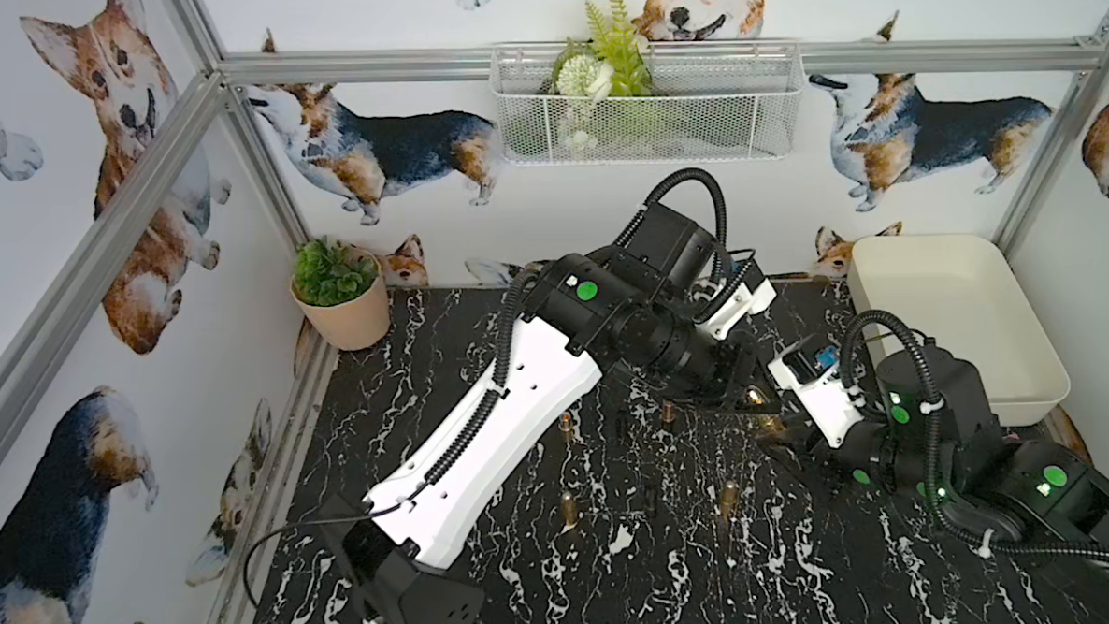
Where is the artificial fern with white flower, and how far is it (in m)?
(609, 61), 0.831 m
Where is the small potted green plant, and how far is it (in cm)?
(341, 289), 105.2 cm
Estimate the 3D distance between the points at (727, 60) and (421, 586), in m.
0.76
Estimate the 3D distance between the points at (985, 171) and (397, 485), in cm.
103.5
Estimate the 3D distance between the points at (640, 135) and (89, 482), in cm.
72.0
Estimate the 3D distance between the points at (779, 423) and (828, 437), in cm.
8.5
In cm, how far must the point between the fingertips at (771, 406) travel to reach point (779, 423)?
1.9
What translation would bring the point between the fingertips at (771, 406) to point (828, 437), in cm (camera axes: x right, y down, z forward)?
3.3, 2.0, -7.9
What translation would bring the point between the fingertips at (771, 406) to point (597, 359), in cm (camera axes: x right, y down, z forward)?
-16.2, -4.9, -17.3
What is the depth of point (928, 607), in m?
0.88
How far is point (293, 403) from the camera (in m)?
1.14
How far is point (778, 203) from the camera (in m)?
1.15
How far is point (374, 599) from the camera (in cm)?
50.9
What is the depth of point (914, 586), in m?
0.90
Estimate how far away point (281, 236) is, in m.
1.13
